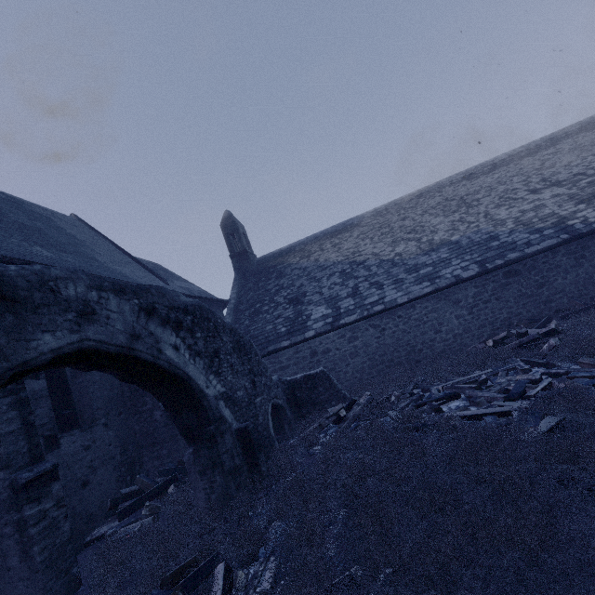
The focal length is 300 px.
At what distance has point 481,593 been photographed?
2.40 meters

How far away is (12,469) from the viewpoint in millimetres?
5258

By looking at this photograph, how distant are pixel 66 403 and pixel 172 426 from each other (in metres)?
2.91

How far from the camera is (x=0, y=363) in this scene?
3.12 metres

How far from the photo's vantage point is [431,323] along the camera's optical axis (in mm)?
11898

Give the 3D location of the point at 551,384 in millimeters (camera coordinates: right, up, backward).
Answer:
(5258, -1798, -6152)

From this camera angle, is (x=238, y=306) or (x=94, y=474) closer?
(x=94, y=474)

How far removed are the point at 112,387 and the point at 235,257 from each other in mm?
11828

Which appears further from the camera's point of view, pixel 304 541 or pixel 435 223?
pixel 435 223

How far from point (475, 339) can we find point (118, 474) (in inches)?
506

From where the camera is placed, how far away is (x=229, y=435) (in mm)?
6207

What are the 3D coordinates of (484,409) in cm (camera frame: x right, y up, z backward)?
(374, -223, -593)

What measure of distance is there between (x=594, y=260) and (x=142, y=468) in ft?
56.8

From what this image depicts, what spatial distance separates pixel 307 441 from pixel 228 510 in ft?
9.50

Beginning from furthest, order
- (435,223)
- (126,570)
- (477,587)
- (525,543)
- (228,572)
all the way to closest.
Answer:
1. (435,223)
2. (126,570)
3. (228,572)
4. (525,543)
5. (477,587)

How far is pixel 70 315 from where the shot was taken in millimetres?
3994

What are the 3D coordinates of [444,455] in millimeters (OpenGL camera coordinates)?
(2324, -2485, -4691)

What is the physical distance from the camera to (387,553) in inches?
122

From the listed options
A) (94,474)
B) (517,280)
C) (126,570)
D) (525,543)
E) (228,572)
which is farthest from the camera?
(517,280)

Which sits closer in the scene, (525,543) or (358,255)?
(525,543)

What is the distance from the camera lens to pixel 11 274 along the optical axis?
139 inches

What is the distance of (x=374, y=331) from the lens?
484 inches

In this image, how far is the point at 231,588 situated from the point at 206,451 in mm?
2447
